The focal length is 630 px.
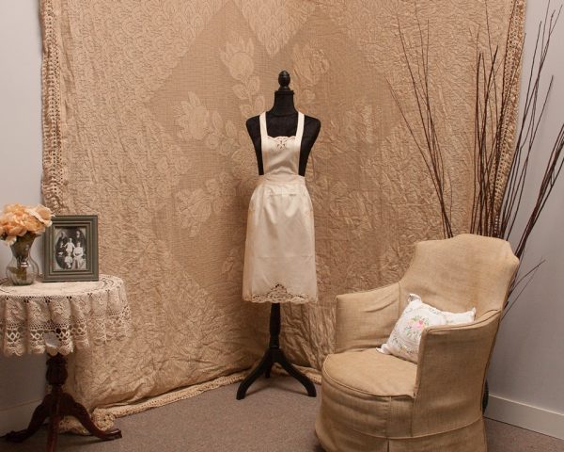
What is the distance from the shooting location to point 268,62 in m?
3.36

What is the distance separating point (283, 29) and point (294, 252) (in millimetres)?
1278

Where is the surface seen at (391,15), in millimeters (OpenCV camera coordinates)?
(531, -1019, 3059)

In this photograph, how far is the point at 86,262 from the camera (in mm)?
2490

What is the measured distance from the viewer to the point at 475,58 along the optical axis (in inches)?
110

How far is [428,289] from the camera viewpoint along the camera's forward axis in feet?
8.62

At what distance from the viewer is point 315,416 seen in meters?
2.87

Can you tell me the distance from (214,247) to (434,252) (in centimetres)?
113

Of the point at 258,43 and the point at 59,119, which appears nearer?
the point at 59,119

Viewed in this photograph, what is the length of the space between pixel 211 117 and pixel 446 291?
4.67 feet

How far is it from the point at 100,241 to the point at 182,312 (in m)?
0.58

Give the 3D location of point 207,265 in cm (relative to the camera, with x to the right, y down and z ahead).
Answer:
(-38, 20, 319)

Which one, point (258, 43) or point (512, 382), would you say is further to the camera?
point (258, 43)

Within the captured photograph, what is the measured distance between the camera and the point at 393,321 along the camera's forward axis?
266 centimetres

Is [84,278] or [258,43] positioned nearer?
[84,278]

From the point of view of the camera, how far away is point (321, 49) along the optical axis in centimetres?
334

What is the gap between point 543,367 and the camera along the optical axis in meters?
2.72

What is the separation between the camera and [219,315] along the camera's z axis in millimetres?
3277

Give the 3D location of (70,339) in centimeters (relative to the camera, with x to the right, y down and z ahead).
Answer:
(-73, 39, 217)

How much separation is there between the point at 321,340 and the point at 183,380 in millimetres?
749

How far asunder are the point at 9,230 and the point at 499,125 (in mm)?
1980
